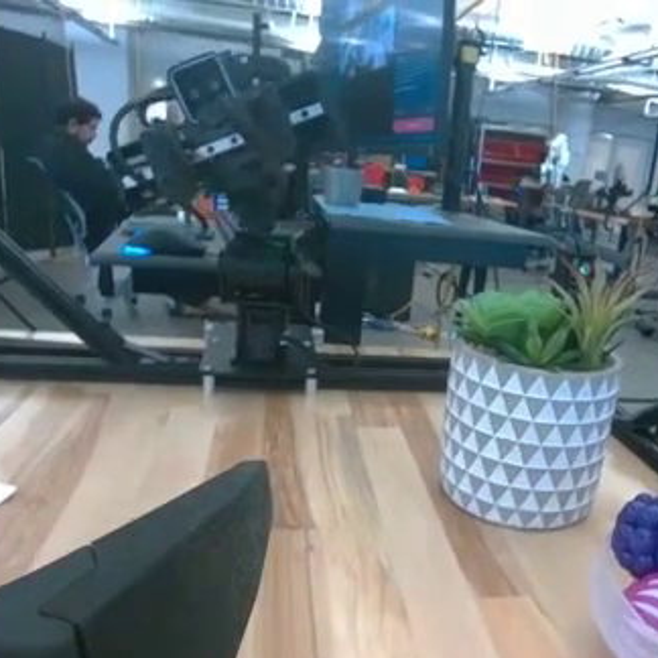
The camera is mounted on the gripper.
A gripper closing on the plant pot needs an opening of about 12 centimetres.
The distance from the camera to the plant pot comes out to 46 centimetres.
